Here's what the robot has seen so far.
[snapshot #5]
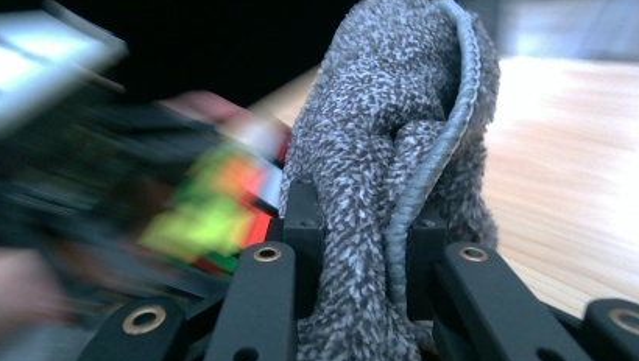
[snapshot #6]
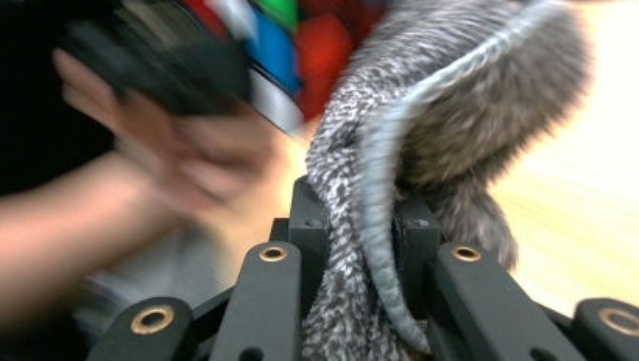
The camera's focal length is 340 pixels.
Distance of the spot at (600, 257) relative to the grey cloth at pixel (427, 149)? Around 178 mm
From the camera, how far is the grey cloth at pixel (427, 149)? Around 84 mm
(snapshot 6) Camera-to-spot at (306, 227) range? Around 74 mm
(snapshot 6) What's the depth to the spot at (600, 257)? Around 190 mm
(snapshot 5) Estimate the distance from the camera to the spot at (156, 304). Around 62 mm
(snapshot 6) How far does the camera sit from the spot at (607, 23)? Around 399 mm
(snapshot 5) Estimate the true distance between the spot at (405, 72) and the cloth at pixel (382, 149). Around 32 mm
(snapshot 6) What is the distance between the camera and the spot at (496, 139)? Around 85 mm
